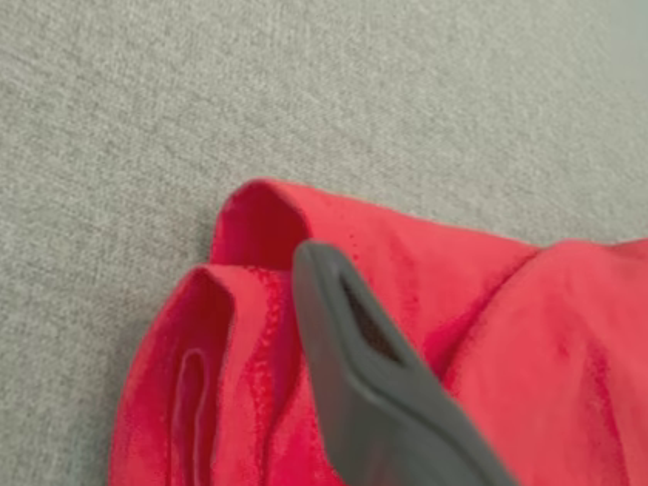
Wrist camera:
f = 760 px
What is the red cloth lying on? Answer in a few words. A grey woven fabric surface
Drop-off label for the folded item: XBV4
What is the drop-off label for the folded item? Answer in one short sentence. The drop-off label is XBV4.
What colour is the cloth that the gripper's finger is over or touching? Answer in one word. Red
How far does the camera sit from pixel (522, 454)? 0.189 m
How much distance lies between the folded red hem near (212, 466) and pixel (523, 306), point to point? 0.096 m
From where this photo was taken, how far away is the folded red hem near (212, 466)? 0.134 m
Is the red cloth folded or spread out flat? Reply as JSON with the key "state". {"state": "folded"}
